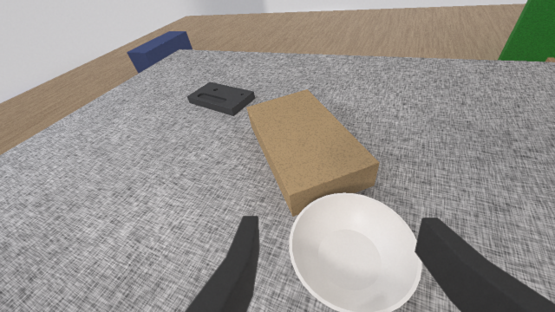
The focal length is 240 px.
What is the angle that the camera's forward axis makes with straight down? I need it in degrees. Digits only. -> 47
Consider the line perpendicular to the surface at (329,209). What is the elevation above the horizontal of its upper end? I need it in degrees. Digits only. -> 34
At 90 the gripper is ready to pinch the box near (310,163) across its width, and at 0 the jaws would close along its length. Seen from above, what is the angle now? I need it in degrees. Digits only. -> 70
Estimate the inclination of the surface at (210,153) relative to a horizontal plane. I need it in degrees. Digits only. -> 0
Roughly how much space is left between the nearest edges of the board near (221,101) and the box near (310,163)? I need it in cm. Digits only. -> 6.0
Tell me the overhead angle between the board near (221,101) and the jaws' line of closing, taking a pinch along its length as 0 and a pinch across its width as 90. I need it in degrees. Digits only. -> 32
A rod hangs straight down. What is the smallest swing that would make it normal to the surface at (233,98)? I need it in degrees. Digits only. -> 0
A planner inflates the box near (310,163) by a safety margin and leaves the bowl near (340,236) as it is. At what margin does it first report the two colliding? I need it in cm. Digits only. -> 1.1
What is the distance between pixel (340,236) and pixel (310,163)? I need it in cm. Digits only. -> 9.0
